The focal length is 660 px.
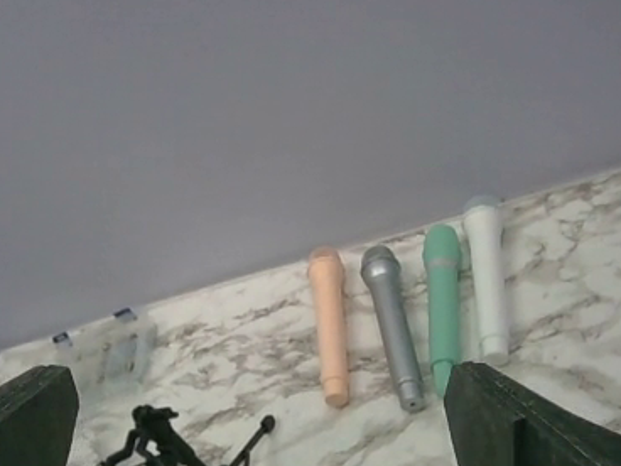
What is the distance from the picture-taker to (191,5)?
0.726 metres

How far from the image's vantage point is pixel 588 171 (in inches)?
32.82

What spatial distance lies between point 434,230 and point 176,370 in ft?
1.273

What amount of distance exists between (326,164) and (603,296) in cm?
35.8

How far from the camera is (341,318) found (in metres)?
0.793

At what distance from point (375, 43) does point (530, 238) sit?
0.949 ft

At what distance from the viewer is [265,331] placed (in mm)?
867

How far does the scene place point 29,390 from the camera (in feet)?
0.395

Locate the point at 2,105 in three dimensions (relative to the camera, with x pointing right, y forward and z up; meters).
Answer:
(-0.380, 0.816, 0.156)

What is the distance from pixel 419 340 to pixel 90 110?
481 millimetres

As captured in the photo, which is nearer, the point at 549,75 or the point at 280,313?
the point at 549,75

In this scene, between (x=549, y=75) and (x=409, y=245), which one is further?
(x=409, y=245)

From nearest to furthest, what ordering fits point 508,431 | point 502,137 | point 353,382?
point 508,431 → point 353,382 → point 502,137

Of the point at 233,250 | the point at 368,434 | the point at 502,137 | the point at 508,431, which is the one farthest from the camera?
the point at 233,250

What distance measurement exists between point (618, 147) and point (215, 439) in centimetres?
59.3

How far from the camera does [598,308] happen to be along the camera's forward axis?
67.9 centimetres

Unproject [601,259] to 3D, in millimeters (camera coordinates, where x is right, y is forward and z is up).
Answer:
(314, 725, -29)

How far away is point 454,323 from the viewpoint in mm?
712

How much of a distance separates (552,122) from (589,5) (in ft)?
0.445

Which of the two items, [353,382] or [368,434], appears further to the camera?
[353,382]

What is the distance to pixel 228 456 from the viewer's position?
73.4 cm

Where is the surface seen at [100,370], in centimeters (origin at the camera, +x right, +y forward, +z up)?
(-30.6, 93.9, -20.0)

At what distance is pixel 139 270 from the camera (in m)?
0.990
